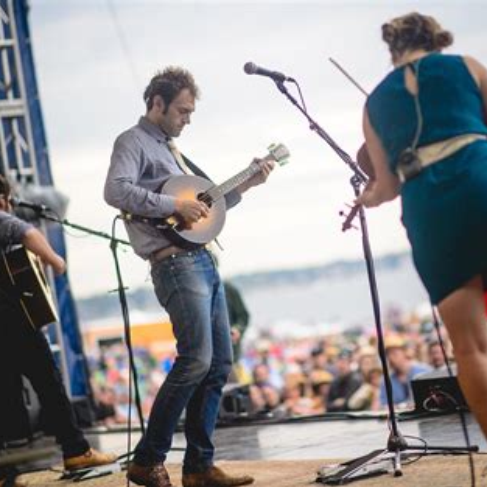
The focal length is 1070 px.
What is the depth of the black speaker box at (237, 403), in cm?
847.7
